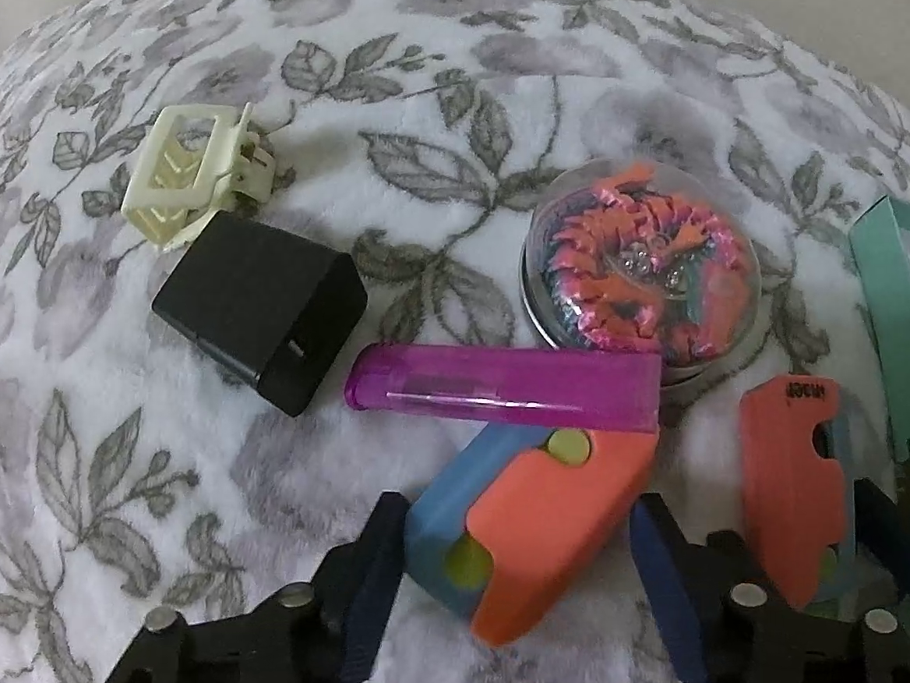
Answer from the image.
Input: Suppose a detector swapped the horizontal pixel positions of the purple lighter at x=577, y=388 and the black box-shaped block at x=266, y=300, with x growing rightward. Would the x-value it gives the purple lighter at x=577, y=388 be too large or too small?
1: too small
2: too large
Output: 1
Input: Suppose a bug flipped the camera feed horizontally. Would the black box-shaped block at x=266, y=300 then show up to the left or right of the purple lighter at x=577, y=388?
1: right
2: left
Output: 1
